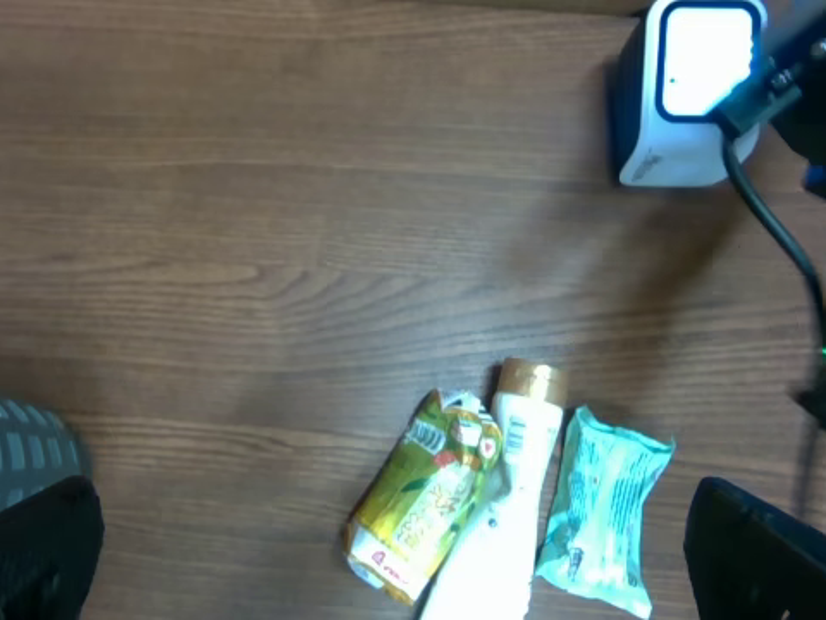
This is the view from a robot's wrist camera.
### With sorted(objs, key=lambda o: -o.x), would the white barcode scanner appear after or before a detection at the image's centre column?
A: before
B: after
A: before

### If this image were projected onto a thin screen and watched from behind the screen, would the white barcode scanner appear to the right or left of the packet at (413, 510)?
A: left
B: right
A: left

